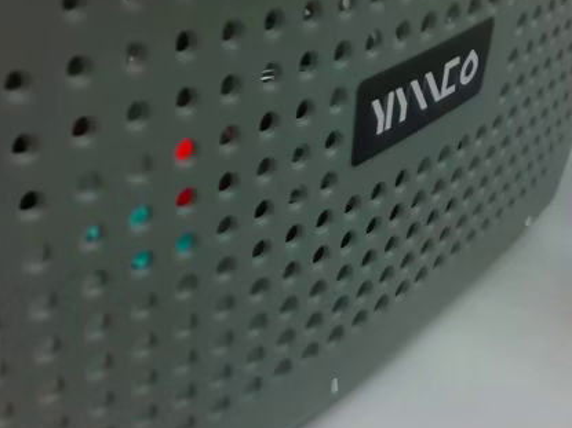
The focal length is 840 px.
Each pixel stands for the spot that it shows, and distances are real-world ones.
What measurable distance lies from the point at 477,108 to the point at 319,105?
74mm

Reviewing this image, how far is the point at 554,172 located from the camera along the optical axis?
1.082 ft

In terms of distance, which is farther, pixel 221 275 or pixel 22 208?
pixel 221 275

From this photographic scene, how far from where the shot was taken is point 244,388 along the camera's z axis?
0.666 feet

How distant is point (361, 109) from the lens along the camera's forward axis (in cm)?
18.8

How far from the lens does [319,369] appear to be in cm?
22.6

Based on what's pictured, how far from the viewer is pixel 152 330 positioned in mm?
169

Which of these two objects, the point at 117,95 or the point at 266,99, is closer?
the point at 117,95

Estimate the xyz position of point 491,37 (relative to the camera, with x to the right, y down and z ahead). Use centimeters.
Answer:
(5.4, -4.6, 22.2)

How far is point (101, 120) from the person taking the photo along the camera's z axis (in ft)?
0.452

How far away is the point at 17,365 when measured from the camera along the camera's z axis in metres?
0.148

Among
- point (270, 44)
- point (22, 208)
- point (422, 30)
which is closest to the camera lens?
point (22, 208)

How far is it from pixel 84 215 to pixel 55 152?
14 mm

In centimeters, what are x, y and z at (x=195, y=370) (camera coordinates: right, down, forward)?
(-2.0, 3.5, 18.6)

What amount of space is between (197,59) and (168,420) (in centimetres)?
8.4

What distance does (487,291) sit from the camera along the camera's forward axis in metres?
0.316

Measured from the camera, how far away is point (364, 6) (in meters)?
0.173

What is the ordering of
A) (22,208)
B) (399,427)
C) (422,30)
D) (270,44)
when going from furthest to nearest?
(399,427), (422,30), (270,44), (22,208)

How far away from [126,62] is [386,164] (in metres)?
0.086

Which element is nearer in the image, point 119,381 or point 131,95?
point 131,95

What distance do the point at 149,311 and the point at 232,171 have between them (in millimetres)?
32

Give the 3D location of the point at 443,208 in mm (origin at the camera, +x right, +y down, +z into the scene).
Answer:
(46, -2, 243)

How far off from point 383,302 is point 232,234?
0.265 ft
